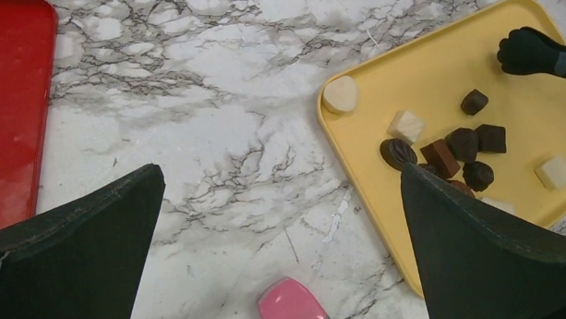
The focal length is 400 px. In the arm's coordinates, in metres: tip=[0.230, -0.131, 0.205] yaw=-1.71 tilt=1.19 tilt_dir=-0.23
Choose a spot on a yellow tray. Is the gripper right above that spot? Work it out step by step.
Yellow tray: at (553, 113)
Where the gripper would land: (236, 216)
Gap right in the picture ≈ 0.333 m
Gap up in the picture ≈ 0.112 m
Picture right, in the arm's axes = (cos(yaw), sin(yaw)) = (cos(-1.71), sin(-1.71)) = (-0.139, -0.990)
Picture up, in the arm's axes = (-sin(yaw), cos(yaw)) = (0.990, -0.139)
Move = gap right × picture right + gap up × picture up = 0.333 × (-0.139, -0.990) + 0.112 × (0.990, -0.139) = (0.065, -0.345) m
Target = tip + move = (0.230, -0.131) + (0.065, -0.345) = (0.295, -0.476) m
Distance to move = √(0.065² + (-0.345)²) = 0.351 m
Lined up (within 0.02 m)? 0.351 ≥ 0.02, so no
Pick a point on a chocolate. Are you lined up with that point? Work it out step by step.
Chocolate: at (439, 156)
Where the gripper would land: (236, 216)
Gap right in the picture ≈ 0.177 m
Gap up in the picture ≈ 0.053 m
Picture right, in the arm's axes = (cos(yaw), sin(yaw)) = (cos(-1.71), sin(-1.71)) = (-0.139, -0.990)
Picture up, in the arm's axes = (-sin(yaw), cos(yaw)) = (0.990, -0.139)
Move = gap right × picture right + gap up × picture up = 0.177 × (-0.139, -0.990) + 0.053 × (0.990, -0.139) = (0.028, -0.183) m
Target = tip + move = (0.230, -0.131) + (0.028, -0.183) = (0.258, -0.314) m
Distance to move = √(0.028² + (-0.183)²) = 0.185 m
Lined up (within 0.02 m)? 0.185 ≥ 0.02, so no
